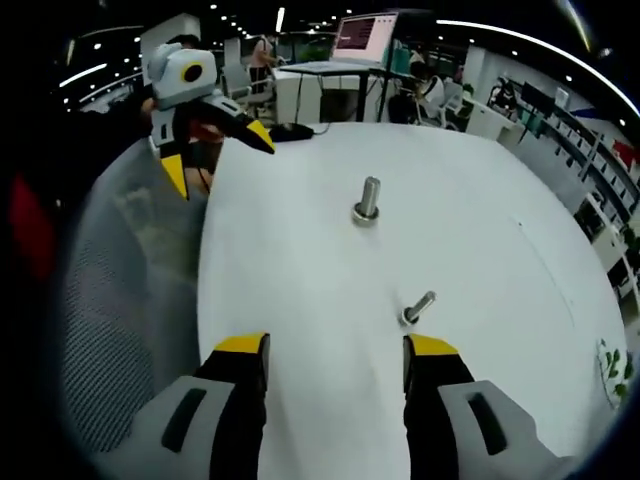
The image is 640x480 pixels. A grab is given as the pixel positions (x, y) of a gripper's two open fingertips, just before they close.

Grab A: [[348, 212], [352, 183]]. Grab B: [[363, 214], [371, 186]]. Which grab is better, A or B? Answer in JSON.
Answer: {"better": "B", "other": "slips"}

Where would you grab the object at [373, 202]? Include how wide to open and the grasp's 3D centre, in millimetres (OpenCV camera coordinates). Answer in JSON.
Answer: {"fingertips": [[351, 195], [385, 206]], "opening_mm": 46, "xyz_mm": [51, -55, 261]}

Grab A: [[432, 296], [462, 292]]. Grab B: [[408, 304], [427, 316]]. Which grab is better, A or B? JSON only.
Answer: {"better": "B", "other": "misses"}

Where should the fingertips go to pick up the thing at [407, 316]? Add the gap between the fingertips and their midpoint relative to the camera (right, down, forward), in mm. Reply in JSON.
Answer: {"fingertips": [[399, 311], [436, 307]], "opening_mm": 41, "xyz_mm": [86, 61, 182]}

